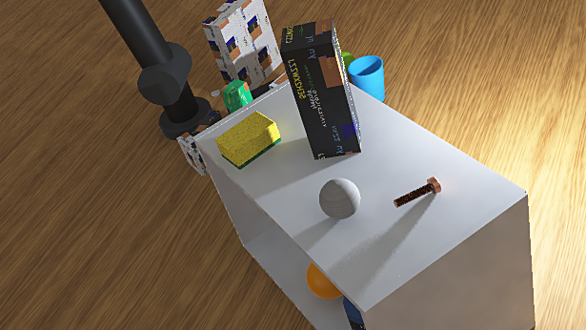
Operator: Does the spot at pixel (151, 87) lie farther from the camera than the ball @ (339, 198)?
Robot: yes
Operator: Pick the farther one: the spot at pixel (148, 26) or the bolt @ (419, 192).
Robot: spot at pixel (148, 26)
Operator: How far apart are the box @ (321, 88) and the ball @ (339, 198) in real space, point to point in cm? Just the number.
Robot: 16
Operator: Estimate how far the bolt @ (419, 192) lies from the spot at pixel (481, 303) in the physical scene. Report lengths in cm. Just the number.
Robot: 19
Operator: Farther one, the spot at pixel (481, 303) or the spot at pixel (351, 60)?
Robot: spot at pixel (351, 60)
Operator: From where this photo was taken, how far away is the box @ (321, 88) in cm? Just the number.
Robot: 96
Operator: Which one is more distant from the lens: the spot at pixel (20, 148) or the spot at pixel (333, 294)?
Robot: spot at pixel (20, 148)
